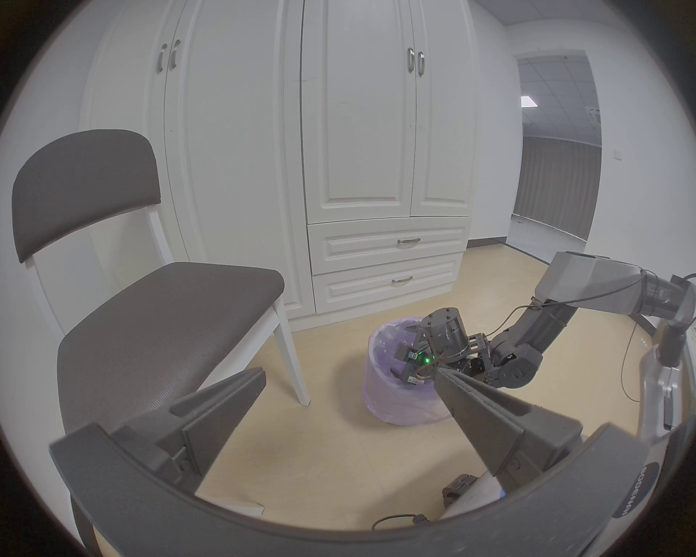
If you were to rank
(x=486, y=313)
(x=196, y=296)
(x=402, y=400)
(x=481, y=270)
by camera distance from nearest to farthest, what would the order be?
1. (x=196, y=296)
2. (x=402, y=400)
3. (x=486, y=313)
4. (x=481, y=270)

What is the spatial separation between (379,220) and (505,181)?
6.367 feet

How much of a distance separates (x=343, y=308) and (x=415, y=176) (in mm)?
601

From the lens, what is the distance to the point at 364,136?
0.51 metres

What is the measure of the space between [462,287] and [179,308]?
130.6cm

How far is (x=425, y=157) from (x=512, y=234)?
2.42 meters

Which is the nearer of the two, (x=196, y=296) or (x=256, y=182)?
(x=196, y=296)

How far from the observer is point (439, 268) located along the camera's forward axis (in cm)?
89.3

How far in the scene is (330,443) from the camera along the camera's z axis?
401 millimetres

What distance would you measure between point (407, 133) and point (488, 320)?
0.92m

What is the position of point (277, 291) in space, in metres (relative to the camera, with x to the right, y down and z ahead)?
(-0.108, 0.017, 0.279)

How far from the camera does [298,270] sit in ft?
2.12

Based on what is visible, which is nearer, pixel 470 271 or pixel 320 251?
pixel 320 251

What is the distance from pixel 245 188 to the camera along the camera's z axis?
0.47 metres

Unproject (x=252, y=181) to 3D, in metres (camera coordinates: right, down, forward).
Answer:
(-0.272, -0.280, 0.466)

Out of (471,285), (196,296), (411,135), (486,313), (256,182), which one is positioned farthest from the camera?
(471,285)

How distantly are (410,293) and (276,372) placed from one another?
0.69m

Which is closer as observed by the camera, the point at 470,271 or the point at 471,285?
the point at 471,285

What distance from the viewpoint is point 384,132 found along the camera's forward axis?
51.4cm

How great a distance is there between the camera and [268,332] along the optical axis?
0.30 m

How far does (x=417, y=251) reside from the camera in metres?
0.78

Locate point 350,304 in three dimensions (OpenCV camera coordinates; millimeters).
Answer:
(11, 107, 803)

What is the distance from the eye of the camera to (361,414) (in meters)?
0.48
